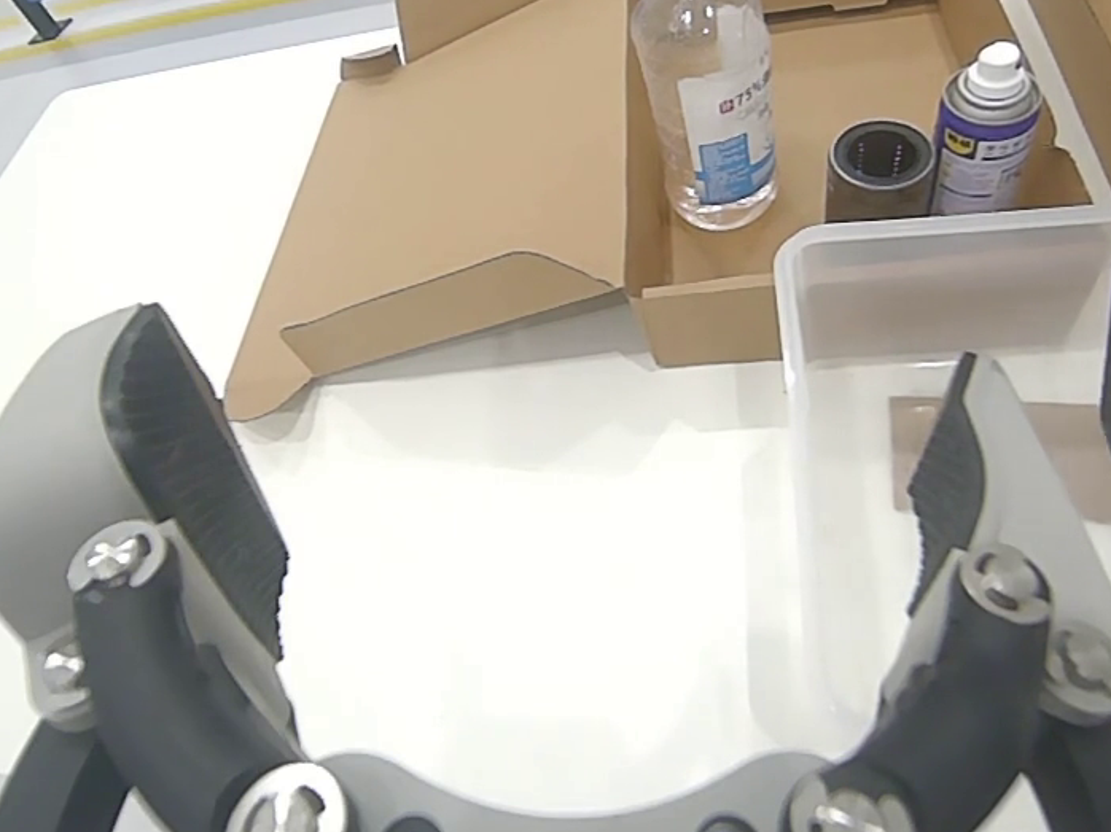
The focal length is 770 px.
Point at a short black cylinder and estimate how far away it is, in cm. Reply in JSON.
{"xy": [884, 163], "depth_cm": 39.0}
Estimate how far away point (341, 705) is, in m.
0.350
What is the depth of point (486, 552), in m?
0.378
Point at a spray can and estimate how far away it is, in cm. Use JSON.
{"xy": [990, 105], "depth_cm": 34.2}
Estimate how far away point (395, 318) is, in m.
0.398
